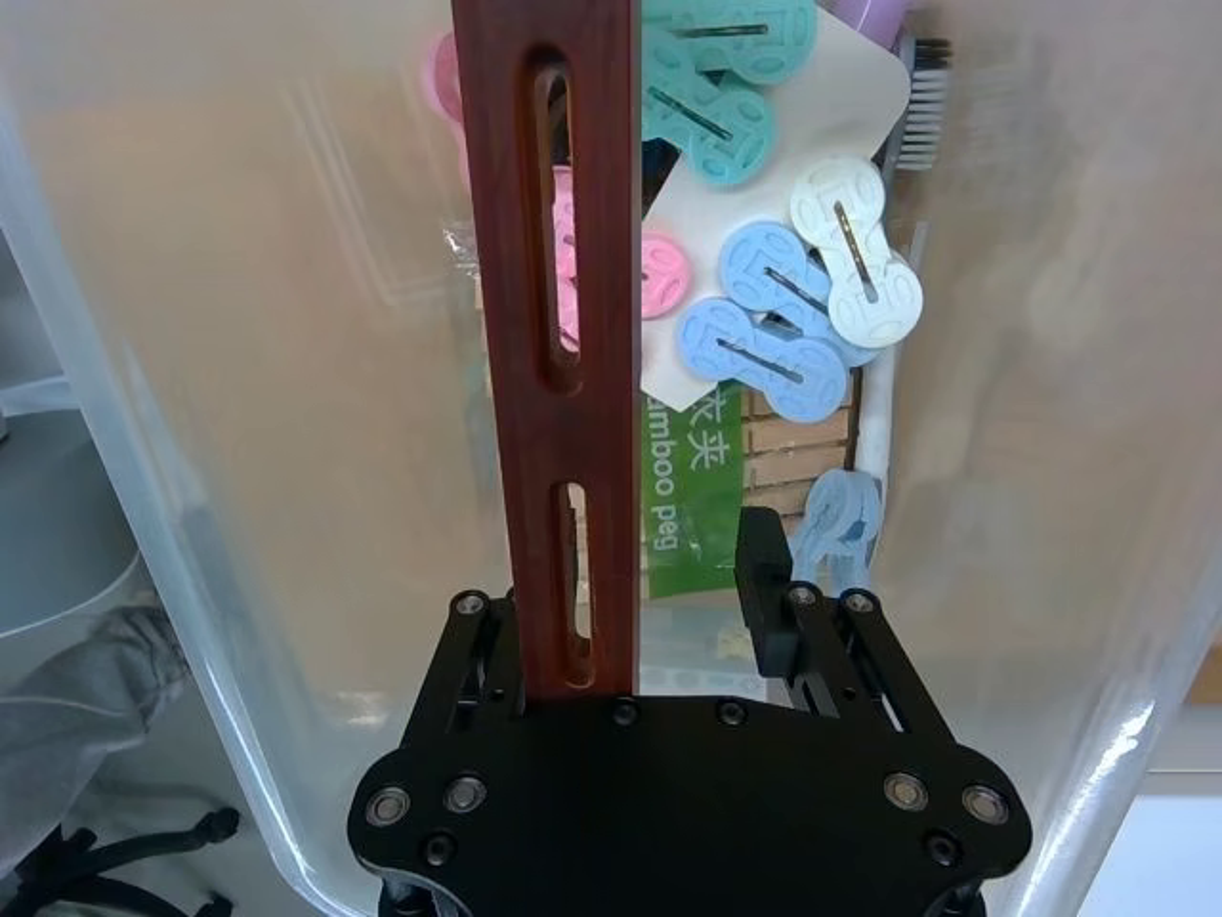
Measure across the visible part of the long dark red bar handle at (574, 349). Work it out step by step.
True size ~ 1.8 cm
Edge pixels: (489, 349), (638, 349)
Size in pixels = 638 - 489 = 149 px
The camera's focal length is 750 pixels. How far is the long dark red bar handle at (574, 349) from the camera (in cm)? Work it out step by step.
Distance from the camera = focal length * true size / size in pixels = 750 * 1.8 / 149 = 9.1 cm
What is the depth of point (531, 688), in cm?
13.7
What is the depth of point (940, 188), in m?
0.231
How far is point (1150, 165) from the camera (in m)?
0.217
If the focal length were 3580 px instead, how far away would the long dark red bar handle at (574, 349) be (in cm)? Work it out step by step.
Distance from the camera = focal length * true size / size in pixels = 3580 * 1.8 / 149 = 43.2 cm
